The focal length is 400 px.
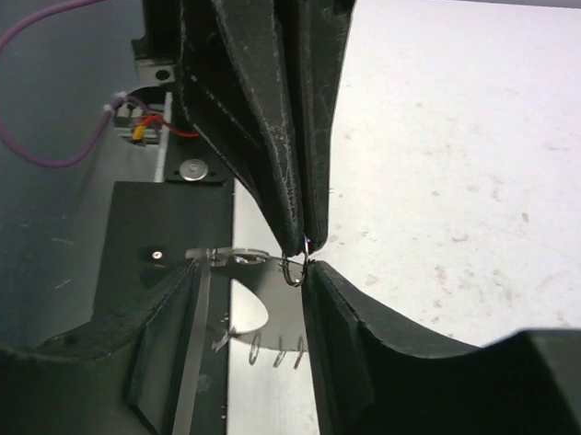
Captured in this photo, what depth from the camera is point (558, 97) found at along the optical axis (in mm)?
591

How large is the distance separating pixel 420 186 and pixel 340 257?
0.141m

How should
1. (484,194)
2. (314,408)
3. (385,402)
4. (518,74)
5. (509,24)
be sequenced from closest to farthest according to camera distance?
(385,402) → (314,408) → (484,194) → (518,74) → (509,24)

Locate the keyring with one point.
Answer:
[238,258]

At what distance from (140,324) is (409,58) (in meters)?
0.598

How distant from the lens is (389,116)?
0.532 m

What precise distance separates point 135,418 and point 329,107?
103mm

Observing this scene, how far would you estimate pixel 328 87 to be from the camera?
128 millimetres

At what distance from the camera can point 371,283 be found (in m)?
0.426

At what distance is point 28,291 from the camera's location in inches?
14.52

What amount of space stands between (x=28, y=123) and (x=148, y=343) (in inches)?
19.22

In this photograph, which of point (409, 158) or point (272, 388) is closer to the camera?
point (272, 388)

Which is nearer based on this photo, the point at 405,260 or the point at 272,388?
the point at 272,388

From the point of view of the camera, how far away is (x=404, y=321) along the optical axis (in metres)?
0.089

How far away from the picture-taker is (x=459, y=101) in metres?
0.560

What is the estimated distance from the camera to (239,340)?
38.1 cm

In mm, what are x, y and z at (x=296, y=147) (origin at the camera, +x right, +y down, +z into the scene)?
(2, -23, 132)

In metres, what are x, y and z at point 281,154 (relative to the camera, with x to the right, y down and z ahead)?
(-0.003, -0.020, 0.126)
